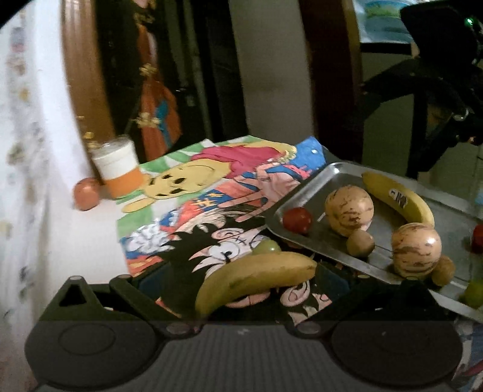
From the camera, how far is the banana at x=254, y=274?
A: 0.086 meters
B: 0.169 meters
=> B
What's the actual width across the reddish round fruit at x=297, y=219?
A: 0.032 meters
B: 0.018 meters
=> A
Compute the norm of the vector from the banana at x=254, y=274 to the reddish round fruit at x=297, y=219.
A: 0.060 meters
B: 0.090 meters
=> B
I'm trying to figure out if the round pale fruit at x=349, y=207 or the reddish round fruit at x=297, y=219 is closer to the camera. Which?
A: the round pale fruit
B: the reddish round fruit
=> A
